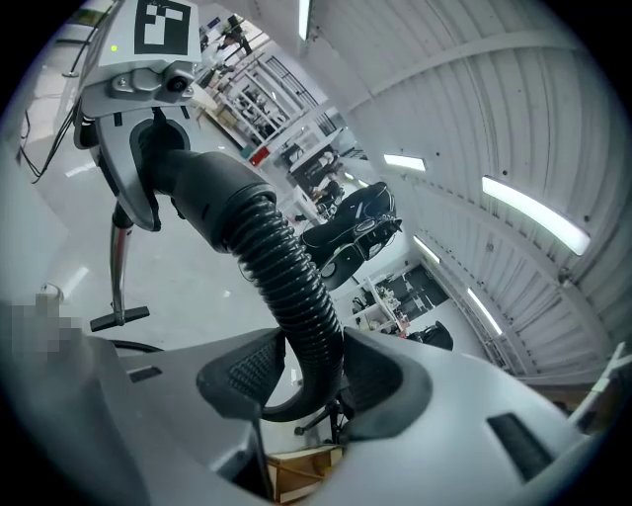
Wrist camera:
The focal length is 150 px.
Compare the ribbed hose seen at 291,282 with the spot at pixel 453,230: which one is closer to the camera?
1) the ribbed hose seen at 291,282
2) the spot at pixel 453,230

1

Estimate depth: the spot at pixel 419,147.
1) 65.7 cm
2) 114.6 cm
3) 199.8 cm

3

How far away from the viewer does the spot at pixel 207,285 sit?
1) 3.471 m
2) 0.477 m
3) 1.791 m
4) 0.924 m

4

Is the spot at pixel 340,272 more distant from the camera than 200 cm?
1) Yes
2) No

2

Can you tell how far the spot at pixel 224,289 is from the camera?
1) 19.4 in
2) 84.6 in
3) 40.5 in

3

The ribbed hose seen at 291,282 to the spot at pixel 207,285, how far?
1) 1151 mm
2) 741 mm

1

